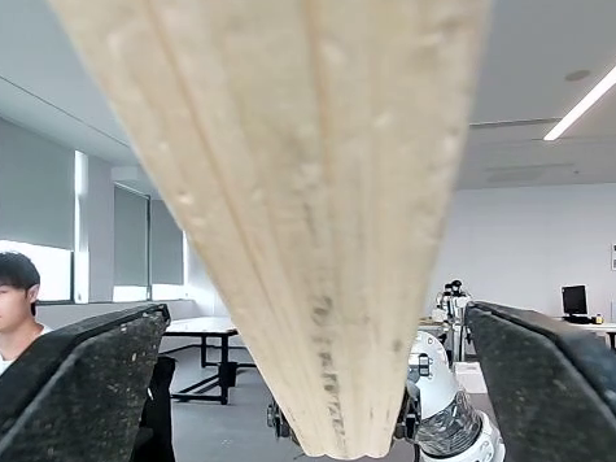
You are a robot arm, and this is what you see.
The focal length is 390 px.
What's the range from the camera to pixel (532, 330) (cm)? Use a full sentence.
Pixel (532, 330) is at a depth of 7.1 centimeters.
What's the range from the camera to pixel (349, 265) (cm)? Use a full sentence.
Pixel (349, 265) is at a depth of 7.4 centimeters.
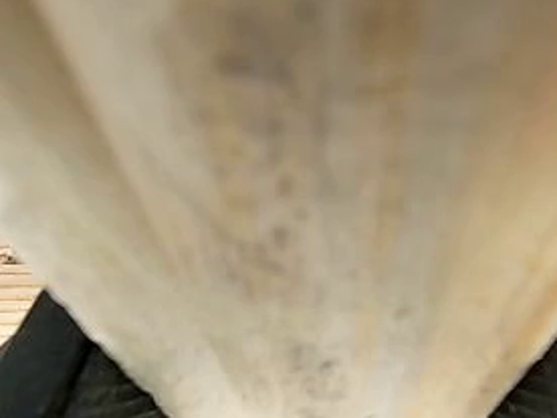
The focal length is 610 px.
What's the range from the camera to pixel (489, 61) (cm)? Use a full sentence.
Pixel (489, 61) is at a depth of 3.9 centimeters.
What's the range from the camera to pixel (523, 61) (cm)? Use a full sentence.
Pixel (523, 61) is at a depth of 3.9 centimeters.
